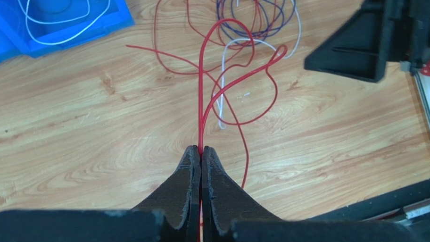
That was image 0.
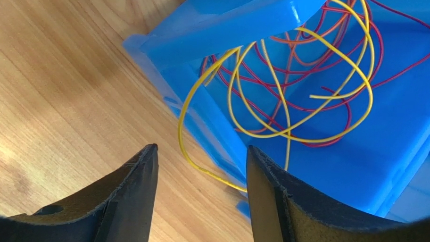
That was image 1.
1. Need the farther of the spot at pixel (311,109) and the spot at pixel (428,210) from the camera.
Probably the spot at pixel (428,210).
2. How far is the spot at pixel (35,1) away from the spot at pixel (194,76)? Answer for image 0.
Approximately 10.4 inches.
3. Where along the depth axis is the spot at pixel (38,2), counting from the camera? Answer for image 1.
About 6.0 inches.
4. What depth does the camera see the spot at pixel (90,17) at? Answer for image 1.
About 6.6 inches from the camera.
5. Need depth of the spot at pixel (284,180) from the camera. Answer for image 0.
Around 18.9 inches.
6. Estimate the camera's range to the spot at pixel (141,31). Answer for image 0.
Estimated at 18.1 inches.
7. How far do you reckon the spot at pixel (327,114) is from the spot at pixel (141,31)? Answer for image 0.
Somewhere around 12.4 inches.
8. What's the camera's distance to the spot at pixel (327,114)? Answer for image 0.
It's roughly 19.1 inches from the lens.
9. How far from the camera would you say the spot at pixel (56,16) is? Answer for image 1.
The spot at pixel (56,16) sits about 6.2 inches away.
